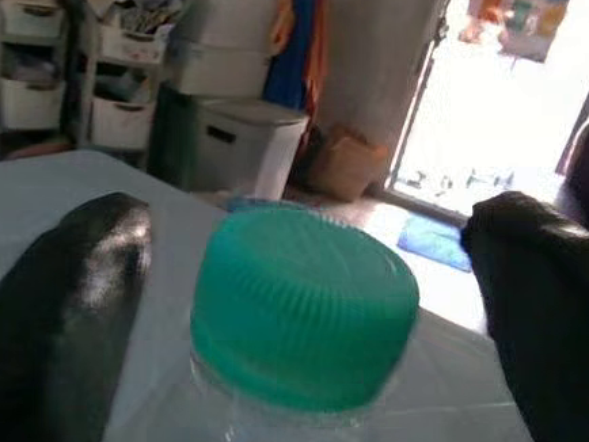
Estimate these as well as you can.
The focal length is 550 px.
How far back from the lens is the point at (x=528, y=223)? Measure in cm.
Maybe 9 centimeters.
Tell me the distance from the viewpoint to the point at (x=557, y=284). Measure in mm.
75 millimeters or so.
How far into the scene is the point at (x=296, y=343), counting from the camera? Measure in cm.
Somewhere near 9 centimeters.
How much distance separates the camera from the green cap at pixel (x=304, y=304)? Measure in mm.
Its depth is about 93 millimeters.
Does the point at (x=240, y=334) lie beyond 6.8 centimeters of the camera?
yep
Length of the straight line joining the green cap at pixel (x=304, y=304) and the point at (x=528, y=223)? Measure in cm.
Estimated: 4 centimeters.
